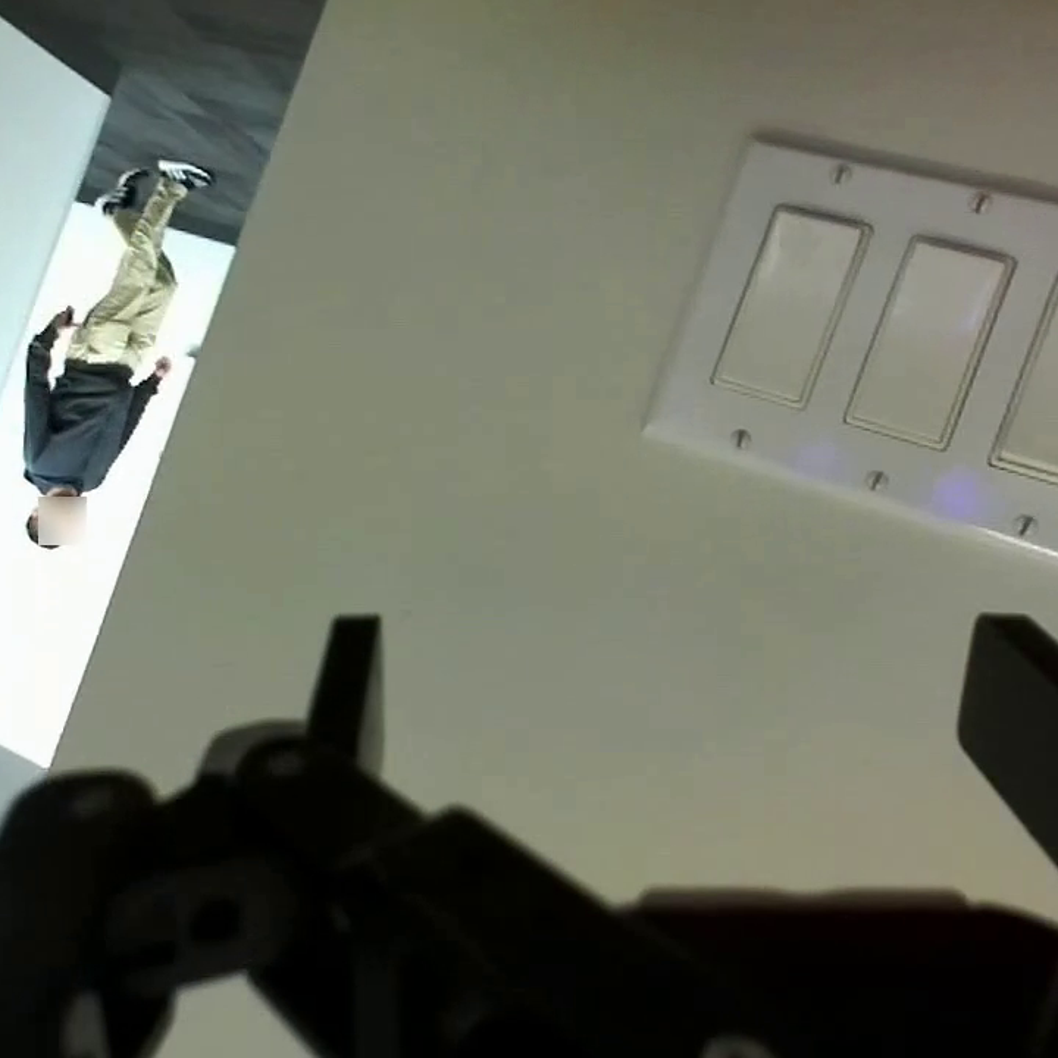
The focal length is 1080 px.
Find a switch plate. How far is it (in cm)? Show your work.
Position in the image: (1001, 369)
Edge pixels: (897, 516), (1002, 176)
Span in the image = √((1002 − 897)² + (516 − 176)²) = 356 px
Actual span ≈ 11.8 cm
Depth = focal length × actual span ÷ span in the image = 1080 × 11.8 ÷ 356 = 35.8 cm
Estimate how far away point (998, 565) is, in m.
0.348
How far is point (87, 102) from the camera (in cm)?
413.6
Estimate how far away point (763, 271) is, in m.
0.376
